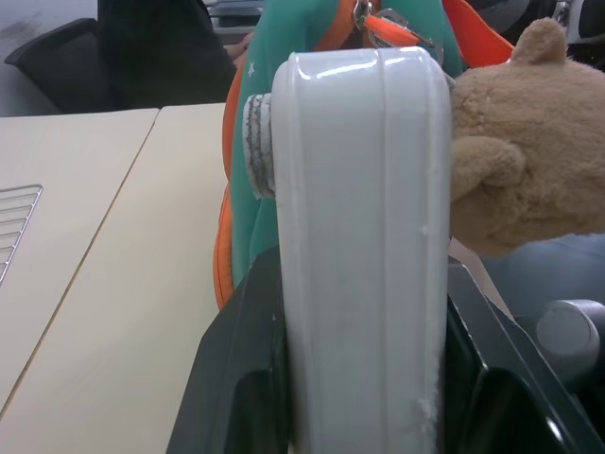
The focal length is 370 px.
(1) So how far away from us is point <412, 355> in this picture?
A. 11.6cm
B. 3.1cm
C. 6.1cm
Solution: C
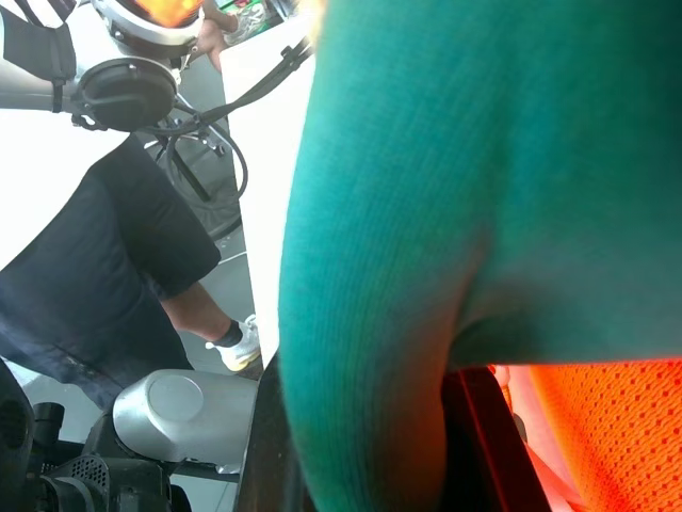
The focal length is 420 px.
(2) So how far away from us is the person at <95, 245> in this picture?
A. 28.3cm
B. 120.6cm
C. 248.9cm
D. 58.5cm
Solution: D
